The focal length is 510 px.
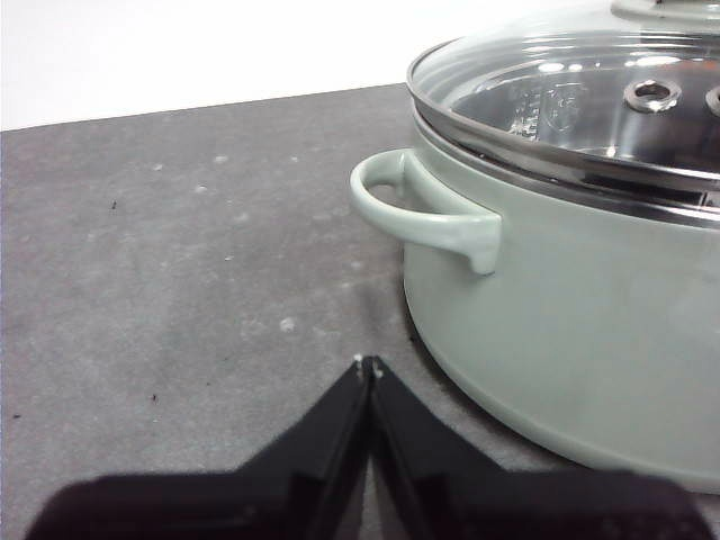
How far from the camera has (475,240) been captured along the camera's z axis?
0.605 feet

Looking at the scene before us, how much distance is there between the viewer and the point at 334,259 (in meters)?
0.381

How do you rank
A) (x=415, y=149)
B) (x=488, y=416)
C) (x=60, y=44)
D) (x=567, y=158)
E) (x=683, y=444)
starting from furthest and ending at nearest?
(x=60, y=44), (x=488, y=416), (x=415, y=149), (x=683, y=444), (x=567, y=158)

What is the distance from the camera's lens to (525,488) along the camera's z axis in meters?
0.055

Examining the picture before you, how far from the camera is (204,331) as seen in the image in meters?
0.324

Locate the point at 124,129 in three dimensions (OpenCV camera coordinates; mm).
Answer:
(-306, -177, 644)

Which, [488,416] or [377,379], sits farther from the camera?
[488,416]

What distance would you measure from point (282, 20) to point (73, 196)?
0.351 meters

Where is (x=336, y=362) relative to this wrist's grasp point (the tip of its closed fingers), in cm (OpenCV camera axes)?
(-1.8, 2.7, 16.3)

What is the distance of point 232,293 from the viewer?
35.5 cm

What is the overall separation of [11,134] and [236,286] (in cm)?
50.3

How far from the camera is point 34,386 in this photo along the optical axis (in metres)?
0.295

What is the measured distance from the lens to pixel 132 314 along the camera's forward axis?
1.123 feet

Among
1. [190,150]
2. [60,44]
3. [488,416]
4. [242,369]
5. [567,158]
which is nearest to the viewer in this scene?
[567,158]

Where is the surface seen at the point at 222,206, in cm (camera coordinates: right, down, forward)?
(-13.2, -5.8, 46.3)

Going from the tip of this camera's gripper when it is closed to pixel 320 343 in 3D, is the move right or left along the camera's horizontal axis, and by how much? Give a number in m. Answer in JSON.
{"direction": "left", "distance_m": 0.029}

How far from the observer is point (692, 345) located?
0.162 metres

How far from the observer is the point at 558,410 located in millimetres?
205

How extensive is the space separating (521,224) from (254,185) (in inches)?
14.31

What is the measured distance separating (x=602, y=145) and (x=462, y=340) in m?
0.180

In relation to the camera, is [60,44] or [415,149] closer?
[415,149]

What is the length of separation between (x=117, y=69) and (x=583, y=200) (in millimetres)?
673

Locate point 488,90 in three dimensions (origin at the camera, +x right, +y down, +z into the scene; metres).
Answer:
(0.070, -0.105, 0.297)

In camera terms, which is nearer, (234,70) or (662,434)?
(662,434)

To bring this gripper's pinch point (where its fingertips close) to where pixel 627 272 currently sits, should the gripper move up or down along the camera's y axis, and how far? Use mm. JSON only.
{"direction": "up", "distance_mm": 26}

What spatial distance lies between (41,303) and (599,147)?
15.31 inches

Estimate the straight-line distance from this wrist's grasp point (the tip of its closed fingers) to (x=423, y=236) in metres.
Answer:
0.068
